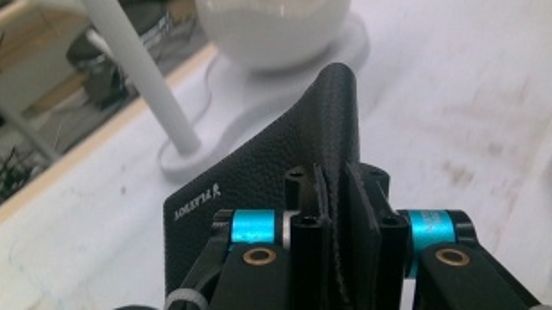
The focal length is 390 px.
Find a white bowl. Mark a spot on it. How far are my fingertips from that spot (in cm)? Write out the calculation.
Where the fingertips would meet: at (332, 219), depth ≈ 11.4 cm
White bowl: at (271, 18), depth ≈ 29.8 cm
Forward = object depth - fingertip depth = 29.8 - 11.4 = 18.4 cm
Right of the fingertips ≈ -3.1 cm
Down from the fingertips ≈ -14.2 cm
Distance = sqrt(forward^2 + right^2 + down^2) = sqrt(18.4^2 + (-3.1)^2 + (-14.2)^2) = 23.4 cm
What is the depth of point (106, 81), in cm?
202.1
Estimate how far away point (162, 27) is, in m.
1.049
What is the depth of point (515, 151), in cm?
23.8
